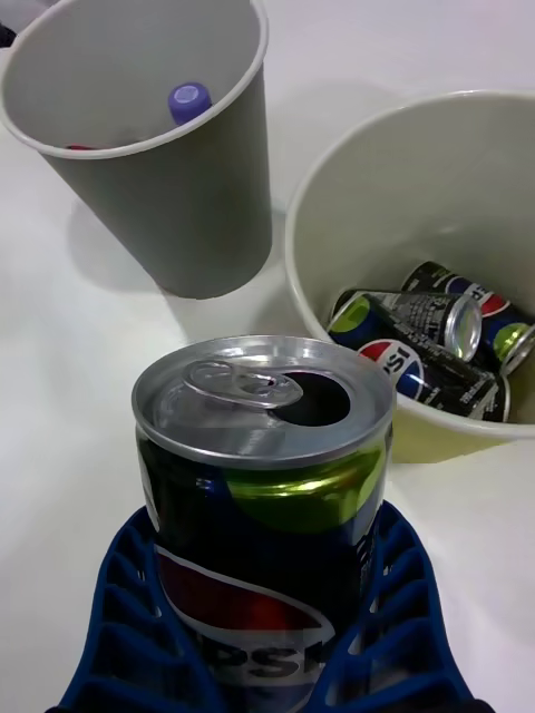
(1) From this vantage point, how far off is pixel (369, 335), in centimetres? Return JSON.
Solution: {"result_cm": 26.9}
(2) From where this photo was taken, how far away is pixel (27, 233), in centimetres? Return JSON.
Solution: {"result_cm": 57.1}
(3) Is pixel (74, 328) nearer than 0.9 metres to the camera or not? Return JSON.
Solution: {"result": true}
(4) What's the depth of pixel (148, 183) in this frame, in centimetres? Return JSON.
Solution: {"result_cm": 30.9}
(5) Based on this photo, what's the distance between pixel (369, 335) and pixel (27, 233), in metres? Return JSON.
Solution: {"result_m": 0.505}
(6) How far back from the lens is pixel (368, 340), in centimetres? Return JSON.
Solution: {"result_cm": 26.8}
